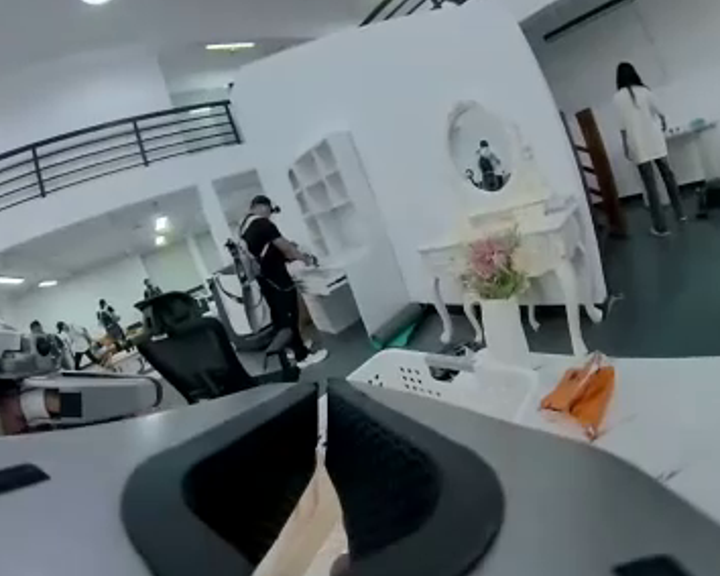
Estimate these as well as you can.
Comparing the point at (436,149) and the point at (393,231), the smaller distance from the camera belongs to the point at (436,149).
Comparing the point at (535,255) with the point at (365,344), the object at greater depth is the point at (365,344).
In terms of distance to the camera, between the point at (373,119) and the point at (200,90) the larger belongs to the point at (200,90).
The distance between the lens and the point at (346,365) is 2.58 m.
The point at (346,365) and the point at (436,149) sit about 1.84 m from each other.
distance from the point at (393,231) to the point at (200,90) is roughly 3.93 m
